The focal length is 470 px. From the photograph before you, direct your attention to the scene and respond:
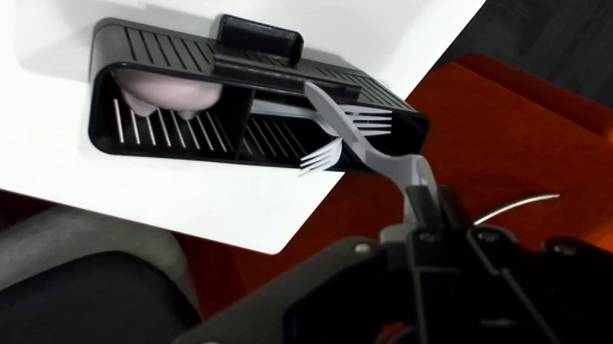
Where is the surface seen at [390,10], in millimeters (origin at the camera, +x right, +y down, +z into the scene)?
(84, -162, 458)

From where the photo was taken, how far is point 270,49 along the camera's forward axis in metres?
0.425

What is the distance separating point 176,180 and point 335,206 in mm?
440

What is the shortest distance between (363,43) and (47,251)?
1.601ft

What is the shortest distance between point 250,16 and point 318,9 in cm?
6.4

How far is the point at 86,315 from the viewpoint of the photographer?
0.608 meters

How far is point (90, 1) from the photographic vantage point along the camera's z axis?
1.185 feet

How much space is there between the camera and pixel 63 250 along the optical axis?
650 millimetres

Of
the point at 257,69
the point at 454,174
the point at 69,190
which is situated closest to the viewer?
the point at 257,69

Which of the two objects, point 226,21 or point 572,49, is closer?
point 226,21

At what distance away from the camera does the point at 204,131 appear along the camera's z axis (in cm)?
37.2

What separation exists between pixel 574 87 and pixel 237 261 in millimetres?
1588

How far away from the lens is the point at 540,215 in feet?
2.360

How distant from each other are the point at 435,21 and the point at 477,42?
1091 mm

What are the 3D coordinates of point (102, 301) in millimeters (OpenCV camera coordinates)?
(-260, 167, 623)

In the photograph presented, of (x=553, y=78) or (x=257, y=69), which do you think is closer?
(x=257, y=69)

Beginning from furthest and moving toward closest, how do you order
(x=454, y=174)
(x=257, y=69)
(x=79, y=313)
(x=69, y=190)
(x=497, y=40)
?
(x=497, y=40) > (x=454, y=174) > (x=79, y=313) > (x=69, y=190) > (x=257, y=69)

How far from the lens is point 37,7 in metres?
0.352

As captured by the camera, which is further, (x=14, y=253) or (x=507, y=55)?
(x=507, y=55)

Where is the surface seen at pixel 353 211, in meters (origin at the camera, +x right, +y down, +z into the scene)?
(0.086, 0.071, 0.837)

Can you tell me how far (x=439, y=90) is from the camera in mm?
1093

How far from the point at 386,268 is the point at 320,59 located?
0.361 m

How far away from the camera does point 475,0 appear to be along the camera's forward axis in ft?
1.613
